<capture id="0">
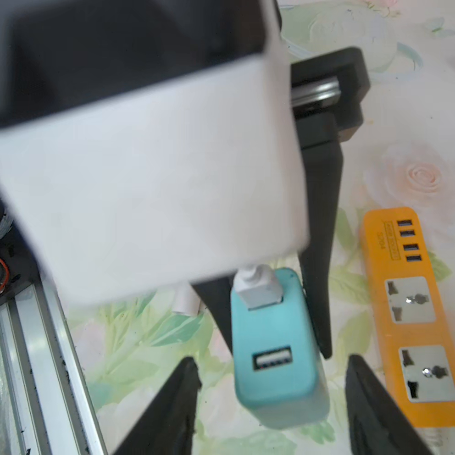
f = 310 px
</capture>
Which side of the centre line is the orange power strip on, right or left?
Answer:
right
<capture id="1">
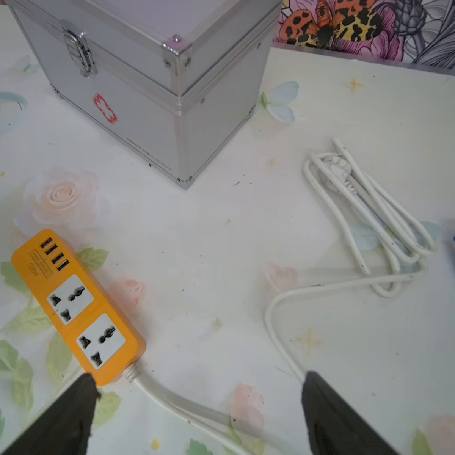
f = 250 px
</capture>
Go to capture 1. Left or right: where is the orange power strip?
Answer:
left
